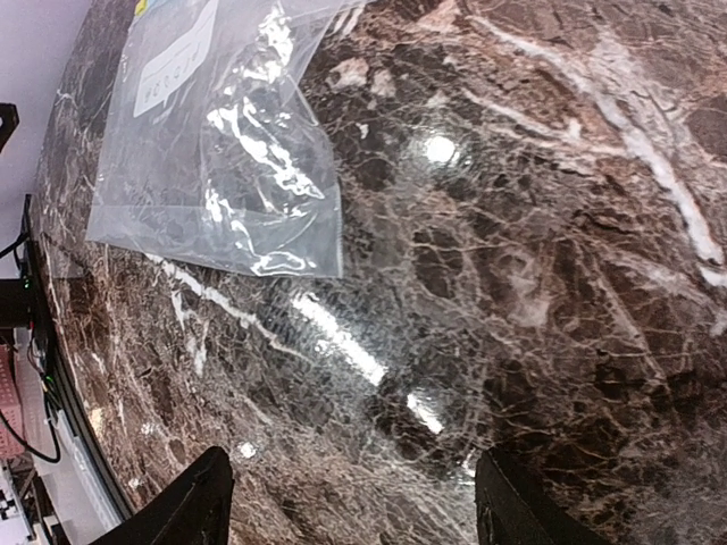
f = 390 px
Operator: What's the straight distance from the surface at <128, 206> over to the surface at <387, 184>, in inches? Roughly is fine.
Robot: Straight line: 7 in.
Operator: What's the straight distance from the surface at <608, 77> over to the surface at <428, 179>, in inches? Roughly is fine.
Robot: Straight line: 2 in.
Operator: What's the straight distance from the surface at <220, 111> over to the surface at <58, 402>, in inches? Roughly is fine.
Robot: Straight line: 16 in.
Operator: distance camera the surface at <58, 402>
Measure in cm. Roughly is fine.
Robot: 35 cm.
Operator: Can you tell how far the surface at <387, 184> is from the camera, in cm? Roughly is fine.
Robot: It's about 11 cm away.
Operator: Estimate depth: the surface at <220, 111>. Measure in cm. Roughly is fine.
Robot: The depth is 15 cm.
